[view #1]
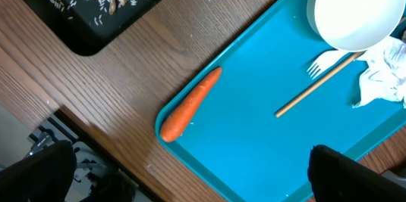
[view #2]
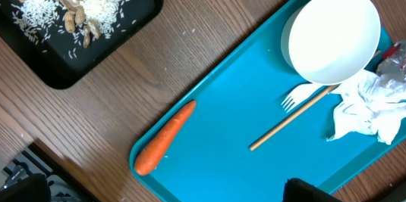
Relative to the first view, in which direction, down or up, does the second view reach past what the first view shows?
up
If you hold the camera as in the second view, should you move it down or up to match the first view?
down
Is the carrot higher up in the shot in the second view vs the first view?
no
